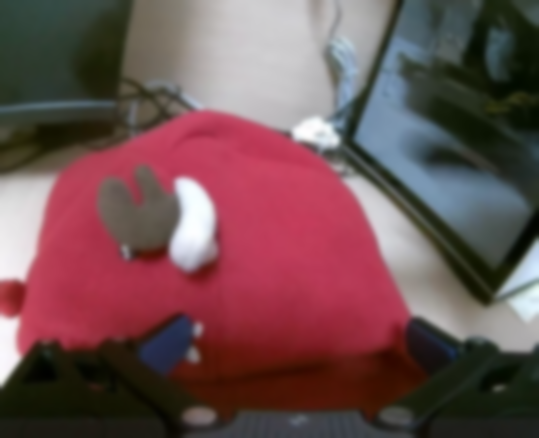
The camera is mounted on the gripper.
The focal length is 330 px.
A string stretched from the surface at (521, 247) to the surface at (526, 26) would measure 26.6 cm.
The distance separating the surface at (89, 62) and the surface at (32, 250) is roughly 17.3 cm.
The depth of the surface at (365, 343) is 12.8 cm.
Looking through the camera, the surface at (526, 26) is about 25.3 cm away.
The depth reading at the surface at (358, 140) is 54.0 cm.
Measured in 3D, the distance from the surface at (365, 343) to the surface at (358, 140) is 46.5 cm.
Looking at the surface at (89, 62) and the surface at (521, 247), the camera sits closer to the surface at (89, 62).
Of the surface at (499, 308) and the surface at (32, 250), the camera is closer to the surface at (32, 250).
